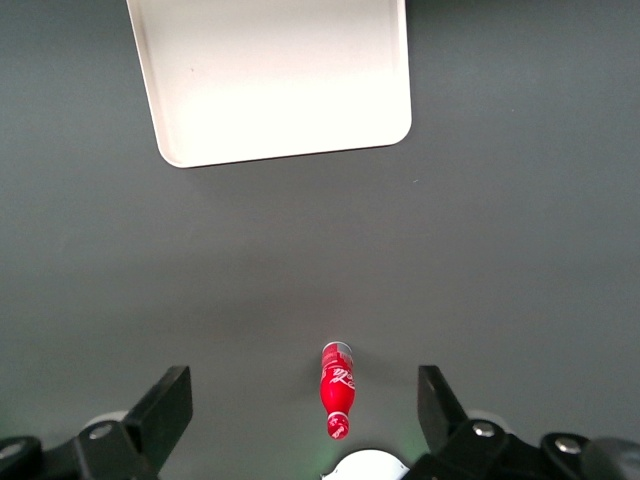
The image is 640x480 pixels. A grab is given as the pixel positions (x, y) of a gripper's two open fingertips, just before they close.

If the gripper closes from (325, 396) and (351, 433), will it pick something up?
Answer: Yes

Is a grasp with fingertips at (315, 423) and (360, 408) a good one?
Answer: Yes

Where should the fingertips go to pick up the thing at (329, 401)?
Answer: [[313, 415], [361, 410]]

